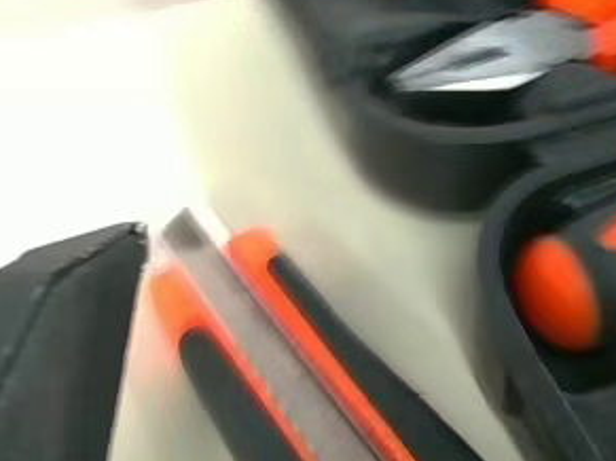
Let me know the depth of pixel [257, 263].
17.4 cm
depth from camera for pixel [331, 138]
21.2 cm
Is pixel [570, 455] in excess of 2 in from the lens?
Yes
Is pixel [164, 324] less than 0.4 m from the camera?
Yes
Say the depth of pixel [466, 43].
20.5 cm
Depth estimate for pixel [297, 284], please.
16.9 cm
